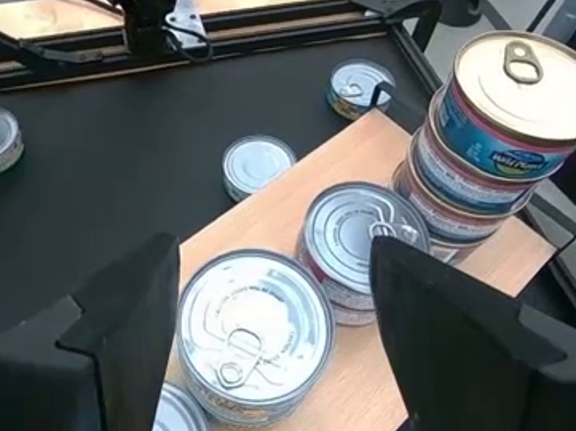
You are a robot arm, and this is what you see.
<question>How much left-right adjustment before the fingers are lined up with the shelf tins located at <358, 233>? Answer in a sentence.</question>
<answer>The lateral move that lines the hand up with the shelf tins located at <358, 233> is 74 mm to the right.</answer>
